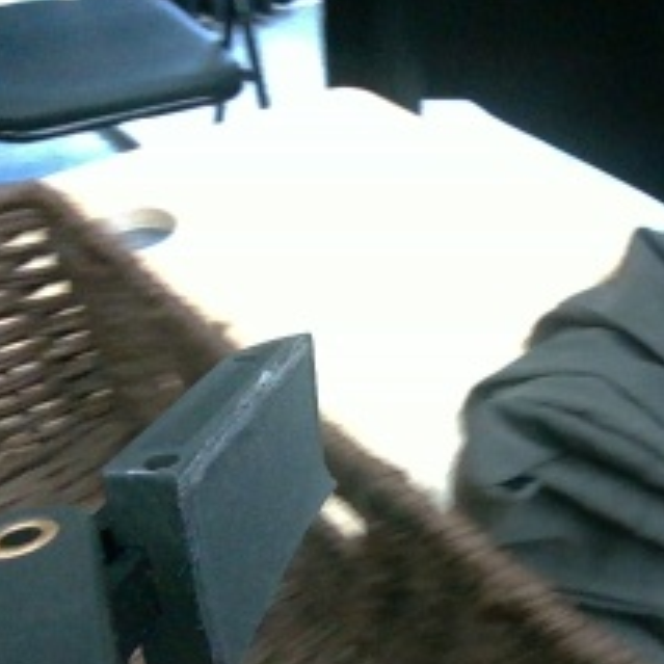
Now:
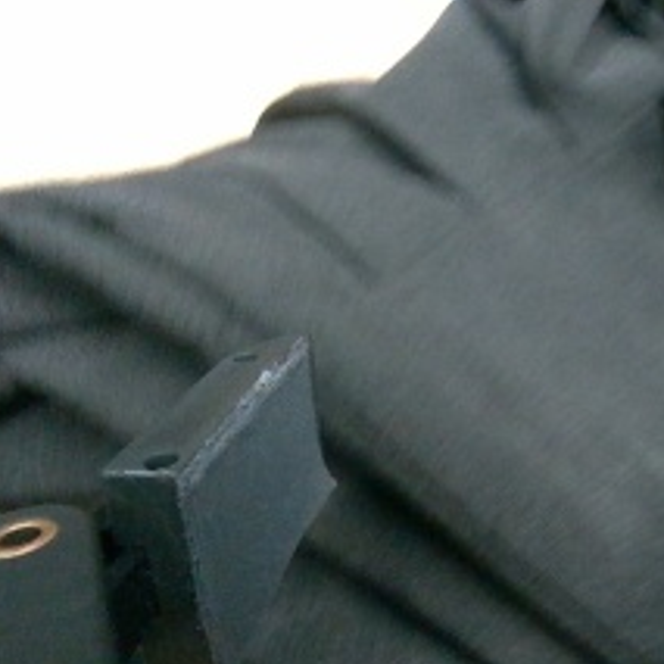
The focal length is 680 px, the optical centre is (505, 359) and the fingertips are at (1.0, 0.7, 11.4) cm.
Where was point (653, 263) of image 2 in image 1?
out of view
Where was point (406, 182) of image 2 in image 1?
[652, 364]
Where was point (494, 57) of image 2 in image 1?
out of view
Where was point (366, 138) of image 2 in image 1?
[619, 336]
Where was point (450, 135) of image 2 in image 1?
[657, 330]
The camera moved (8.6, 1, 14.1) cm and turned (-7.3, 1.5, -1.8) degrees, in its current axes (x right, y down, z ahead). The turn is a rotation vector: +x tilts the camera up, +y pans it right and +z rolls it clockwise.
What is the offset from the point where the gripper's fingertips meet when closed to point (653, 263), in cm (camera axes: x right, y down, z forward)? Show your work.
In image 1: out of view, so can't triangulate
Depth ≈ 18.9 cm
Right of the camera = (x − centre x) × depth / focal length = (653 − 505) × 18.9 / 680 = 4.1 cm
Down from the camera = (y − centre y) × depth / focal length = (263 − 359) × 18.9 / 680 = -2.7 cm
Offset = (right, down, depth) − fingertips = (4.1, -2.7, 18.9) − (1.0, 0.7, 11.4) = (3.1, -3.4, 7.5) cm
Between the fingers? no
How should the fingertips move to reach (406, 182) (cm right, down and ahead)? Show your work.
In image 1: (652, 364)
Lens distortion: small
Corrected for the turn = (652, 364) rotated by (7.3, -1.5, 1.8) degrees = (636, 282)
Shift in x = 636 − 406 = 230 px
Pixels from centre = 636 − 505 = 131 px
Depth = (focal length × move right − pixels from centre × move ahead) / shift = (680 × 8.6 − 131 × 14.1) / 230 = (5848 − 1847.1) / 230 = 4000.9 / 230 = 17.4 cm
Right of the camera = (x − centre x) × depth / focal length = (406 − 505) × 17.4 / 680 = -2.5 cm
Down from the camera = (y − centre y) × depth / focal length = (182 − 359) × 17.4 / 680 = -4.5 cm
Offset = (right, down, depth) − fingertips = (-2.5, -4.5, 17.4) − (1.0, 0.7, 11.4) = (-3.5, -5.2, 6.0) cm
Between the fingers? no
